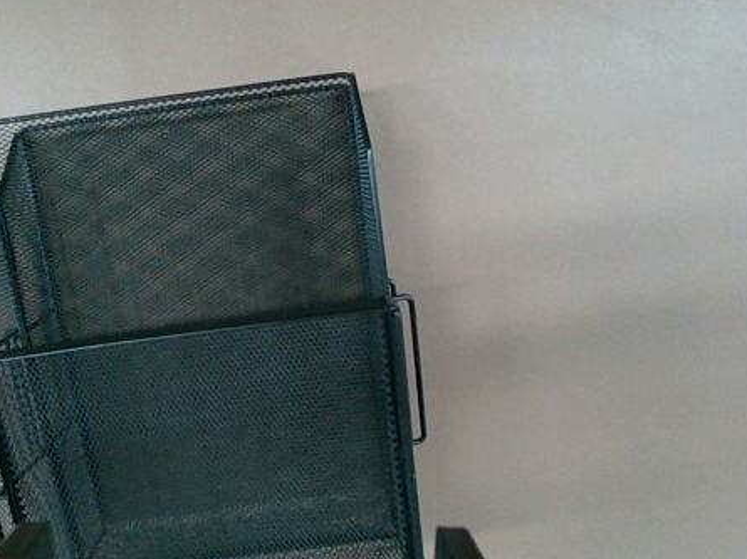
Query: Align with the basket at (182, 386): left or right?
Result: left
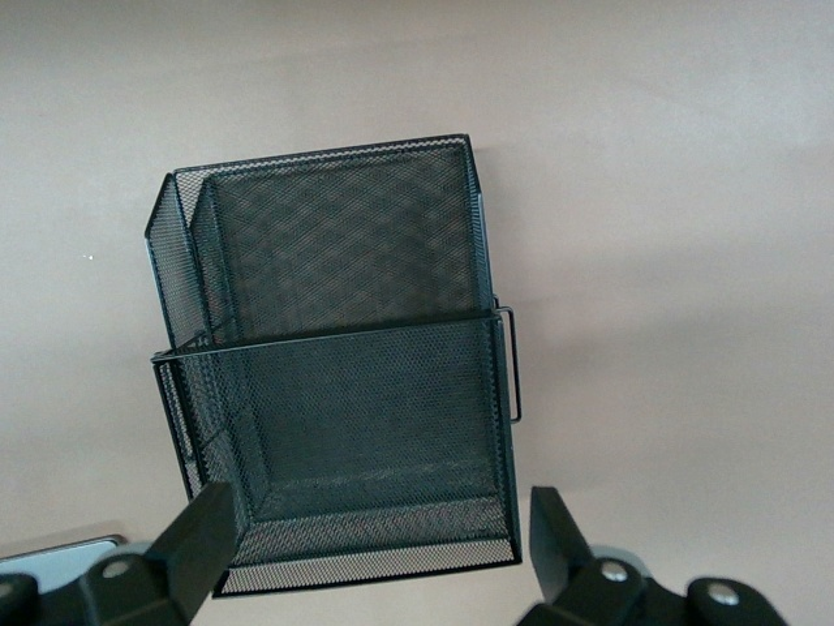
Query: Align with the basket at (334, 381): left or right?
Result: left
